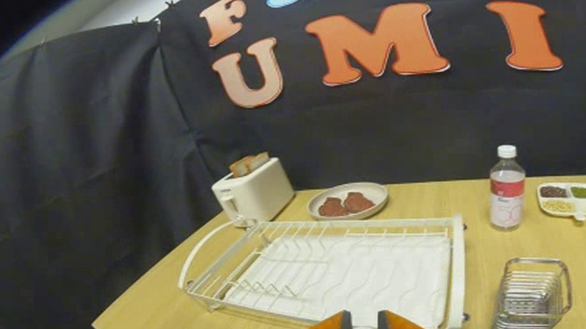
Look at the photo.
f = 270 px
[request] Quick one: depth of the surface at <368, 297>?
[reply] 34.7 cm
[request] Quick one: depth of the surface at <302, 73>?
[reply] 74.7 cm
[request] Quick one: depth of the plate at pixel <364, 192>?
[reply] 67.0 cm
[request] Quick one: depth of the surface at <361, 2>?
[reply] 58.4 cm
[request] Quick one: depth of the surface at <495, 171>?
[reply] 35.2 cm
